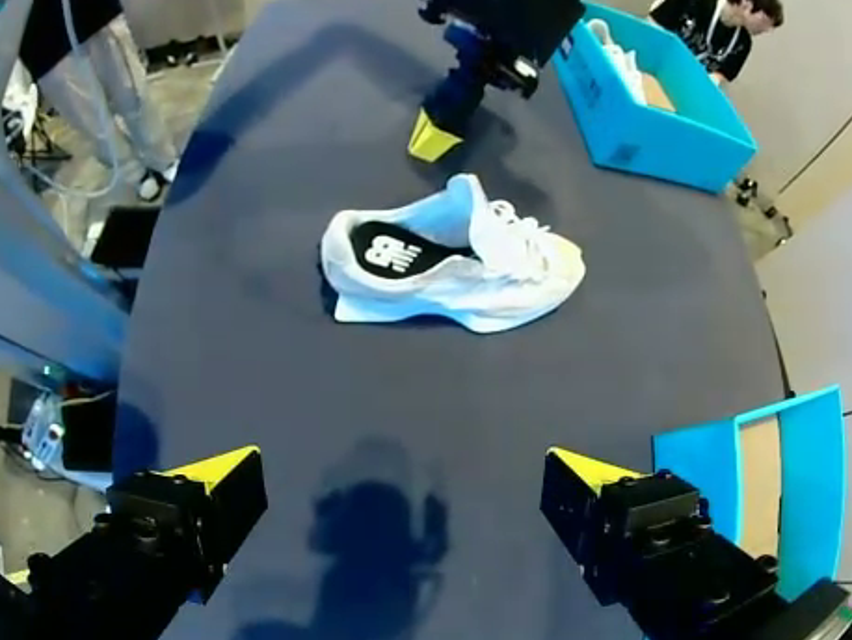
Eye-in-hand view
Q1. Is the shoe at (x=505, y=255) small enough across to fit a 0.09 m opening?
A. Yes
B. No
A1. B.

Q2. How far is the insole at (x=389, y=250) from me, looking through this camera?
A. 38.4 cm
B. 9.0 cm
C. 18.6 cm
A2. A.

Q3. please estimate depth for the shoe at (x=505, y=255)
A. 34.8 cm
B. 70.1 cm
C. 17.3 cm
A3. A.

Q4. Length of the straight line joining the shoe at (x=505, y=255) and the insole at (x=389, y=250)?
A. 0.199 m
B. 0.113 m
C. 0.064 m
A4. B.

